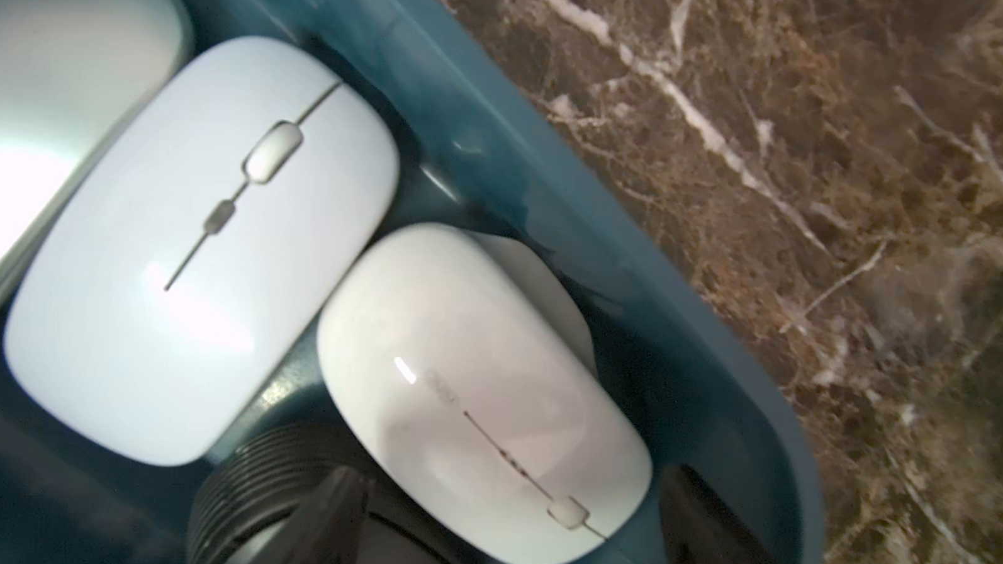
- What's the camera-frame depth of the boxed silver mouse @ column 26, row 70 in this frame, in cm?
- 9.4 centimetres
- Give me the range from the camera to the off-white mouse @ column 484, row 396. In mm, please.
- 105 millimetres
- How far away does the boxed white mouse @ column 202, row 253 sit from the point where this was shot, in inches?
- 3.9 inches
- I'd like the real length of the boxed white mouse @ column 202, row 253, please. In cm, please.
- 10.8 centimetres
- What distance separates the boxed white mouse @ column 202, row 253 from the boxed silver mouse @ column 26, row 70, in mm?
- 52 millimetres
